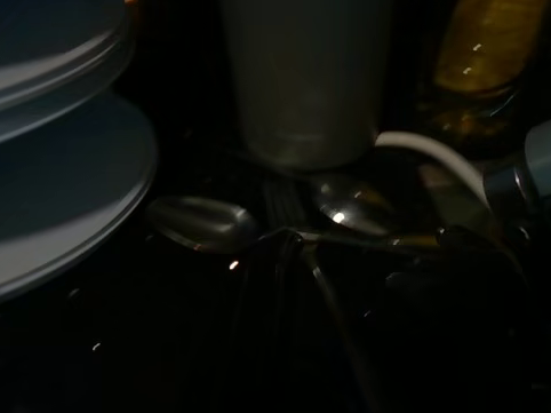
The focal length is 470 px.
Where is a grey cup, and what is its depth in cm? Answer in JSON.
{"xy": [303, 31], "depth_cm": 27.5}
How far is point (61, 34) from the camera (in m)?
0.236
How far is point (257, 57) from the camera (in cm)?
29.4
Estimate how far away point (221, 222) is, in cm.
28.5
